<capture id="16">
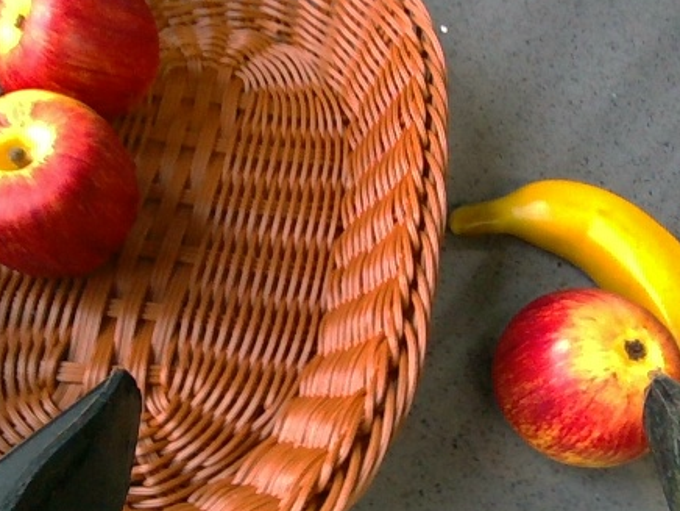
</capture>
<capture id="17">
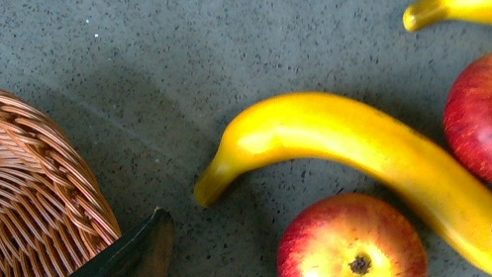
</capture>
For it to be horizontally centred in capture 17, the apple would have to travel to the left.
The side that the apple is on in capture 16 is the left.
